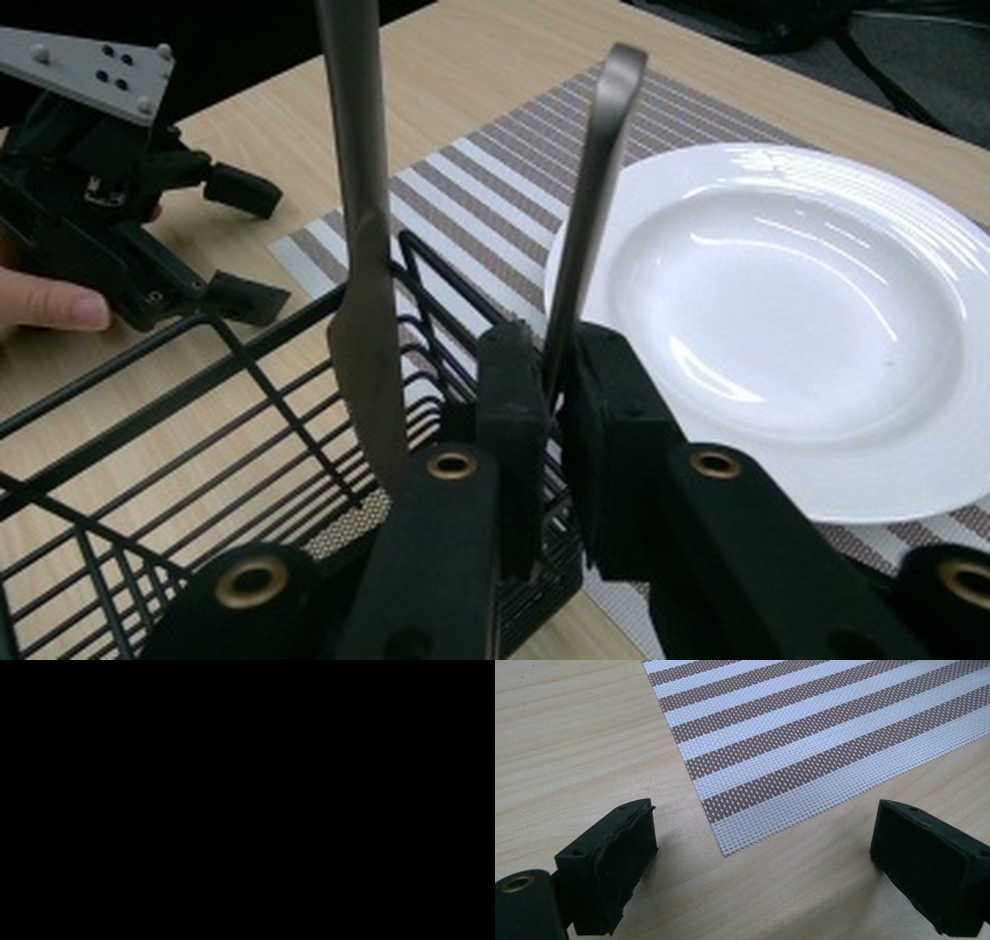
Which one is closer to the lens, point <871, 898> or point <601, 789>, in this image? Answer in a sentence.
Answer: That would be point <871, 898>.
Checking: how far is the placemat @ <822, 736> from my camera right now? In centimeters, please. Tell me briefly.
Answer: Estimated at 12.5 centimetres.
Give the depth of point <781, 877> relative to the camera. In centimeters, please. Answer in a sentence.
Answer: That's 9.5 centimetres.
Point <781, 877> from the placemat @ <822, 736>, distance? In centimeters, please. Tell me briefly.
Answer: Approximately 7.2 centimetres.
At what distance from the camera does point <755, 928> appear? In centimeters, please. Tell me briefly.
Answer: 8.7 centimetres, roughly.
Point <818, 924> and point <543, 793>: which of them is farther from the lens? Answer in a sentence.
Answer: Point <543, 793> is more distant.
In this picture, how far from the camera is point <705, 909>? In centimeters, please. Tell me briefly.
Answer: About 9.0 centimetres from the camera.
